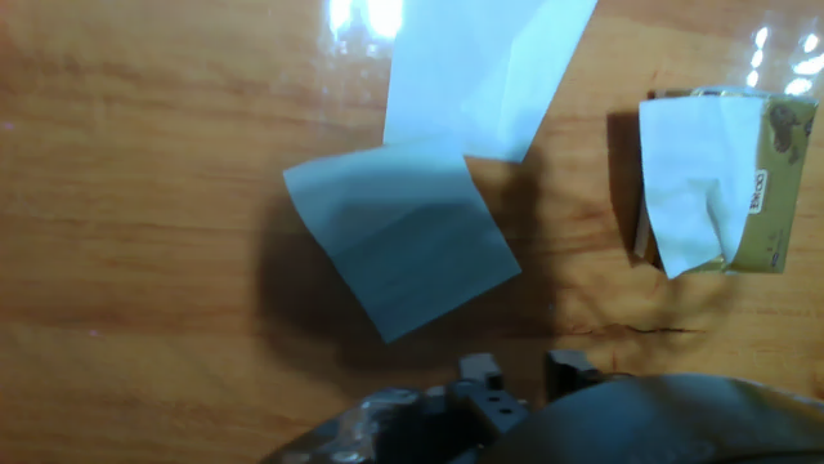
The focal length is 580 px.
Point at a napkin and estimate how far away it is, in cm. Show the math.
Pixel: (390, 205)
Endpoints: (365, 150), (443, 312)
Apparent span = √((443 − 365)² + (312 − 150)²) = 180 px
Actual span ≈ 13.2 cm
Depth = focal length × actual span / apparent span = 580 × 13.2 / 180 = 42.5 cm
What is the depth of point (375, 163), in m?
0.403
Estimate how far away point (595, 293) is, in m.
0.444
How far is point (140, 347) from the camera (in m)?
0.425
